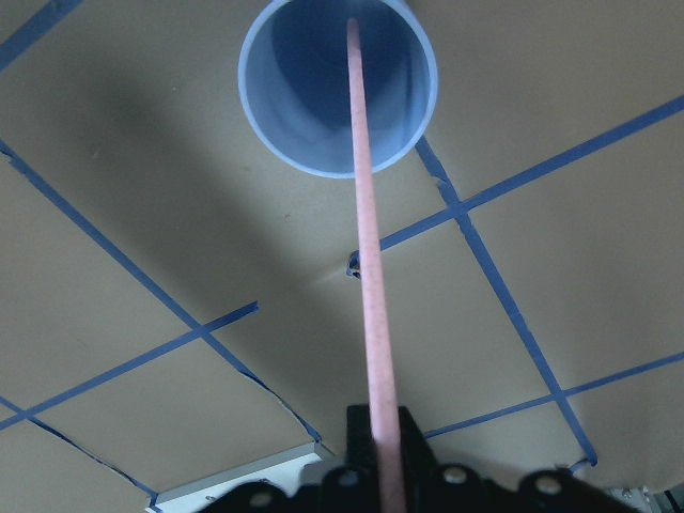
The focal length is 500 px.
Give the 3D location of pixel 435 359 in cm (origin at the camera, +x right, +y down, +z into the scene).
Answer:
(8.2, 9.3, 44.8)

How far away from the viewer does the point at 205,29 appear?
28.2 centimetres

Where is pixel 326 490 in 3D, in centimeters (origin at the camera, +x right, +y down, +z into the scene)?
(-0.4, 5.1, 10.9)

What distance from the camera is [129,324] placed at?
42.6 cm

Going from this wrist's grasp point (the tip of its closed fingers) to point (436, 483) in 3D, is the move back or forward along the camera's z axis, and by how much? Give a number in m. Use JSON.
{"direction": "back", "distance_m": 0.050}

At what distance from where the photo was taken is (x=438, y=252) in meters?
0.375

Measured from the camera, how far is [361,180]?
18.1 cm

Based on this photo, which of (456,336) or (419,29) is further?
(456,336)

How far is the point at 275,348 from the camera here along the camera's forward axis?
0.443 metres

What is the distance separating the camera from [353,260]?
380 mm

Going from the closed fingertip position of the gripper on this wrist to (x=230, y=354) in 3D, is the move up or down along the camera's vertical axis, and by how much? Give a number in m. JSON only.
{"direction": "down", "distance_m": 0.030}

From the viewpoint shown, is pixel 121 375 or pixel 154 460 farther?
pixel 154 460

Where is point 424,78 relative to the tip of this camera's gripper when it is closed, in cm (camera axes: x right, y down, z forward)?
(2.1, -13.0, 4.2)

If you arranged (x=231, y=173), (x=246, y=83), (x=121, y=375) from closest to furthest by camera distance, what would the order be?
(x=246, y=83) < (x=231, y=173) < (x=121, y=375)

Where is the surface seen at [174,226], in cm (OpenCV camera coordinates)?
(-12.4, -2.2, 36.5)

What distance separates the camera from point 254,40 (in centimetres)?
18.7

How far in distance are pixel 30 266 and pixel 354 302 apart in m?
0.257

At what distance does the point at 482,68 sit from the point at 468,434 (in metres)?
0.374

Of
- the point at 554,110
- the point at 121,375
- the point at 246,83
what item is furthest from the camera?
the point at 121,375

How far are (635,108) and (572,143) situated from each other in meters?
0.040

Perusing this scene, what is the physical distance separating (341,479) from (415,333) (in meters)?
0.322

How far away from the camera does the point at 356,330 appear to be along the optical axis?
0.428m

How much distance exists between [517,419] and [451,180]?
28.9 cm

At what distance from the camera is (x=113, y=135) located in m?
0.322

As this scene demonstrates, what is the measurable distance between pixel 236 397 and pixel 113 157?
259 mm

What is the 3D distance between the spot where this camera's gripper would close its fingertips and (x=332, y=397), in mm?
333

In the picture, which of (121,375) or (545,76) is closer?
(545,76)
